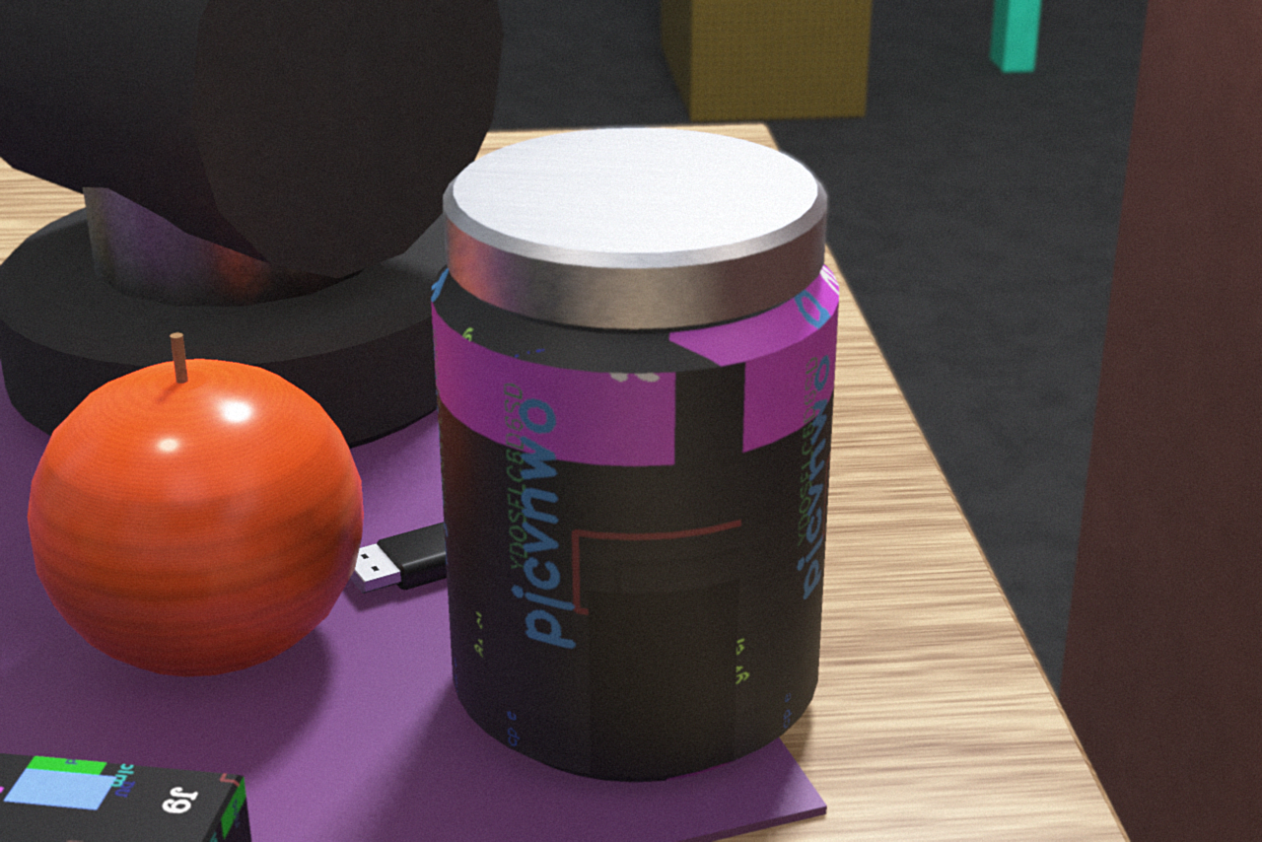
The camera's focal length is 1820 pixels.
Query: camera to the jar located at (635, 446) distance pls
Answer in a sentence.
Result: The range from the camera to the jar located at (635, 446) is 31.4 centimeters.
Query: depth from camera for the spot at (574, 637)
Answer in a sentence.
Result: Seen from the camera, the spot at (574, 637) lies at a depth of 33.4 centimeters.
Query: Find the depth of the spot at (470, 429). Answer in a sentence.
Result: The spot at (470, 429) lies at roughly 32.9 centimeters from the camera.
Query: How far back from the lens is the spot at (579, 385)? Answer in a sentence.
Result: From the viewpoint of this photo, the spot at (579, 385) is 31.0 centimeters away.
